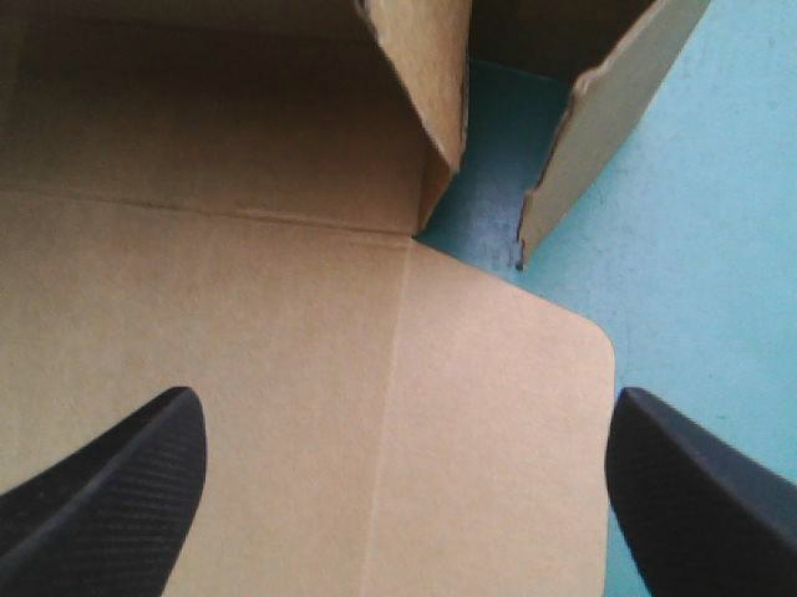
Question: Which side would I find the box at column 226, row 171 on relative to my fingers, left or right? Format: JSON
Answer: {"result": "left"}

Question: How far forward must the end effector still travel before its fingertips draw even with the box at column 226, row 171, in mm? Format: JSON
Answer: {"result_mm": 211}

